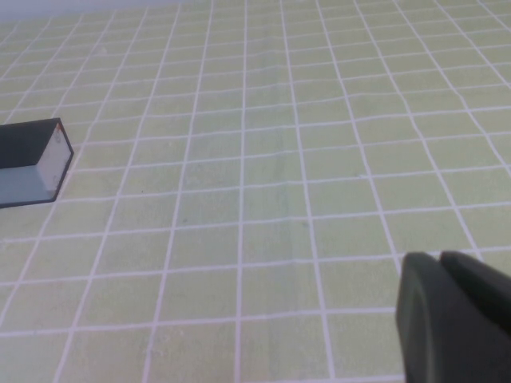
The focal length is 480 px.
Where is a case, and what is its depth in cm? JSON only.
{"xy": [32, 163], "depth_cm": 37.3}
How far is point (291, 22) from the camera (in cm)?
63.9
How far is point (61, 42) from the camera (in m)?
0.681
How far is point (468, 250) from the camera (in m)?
0.311
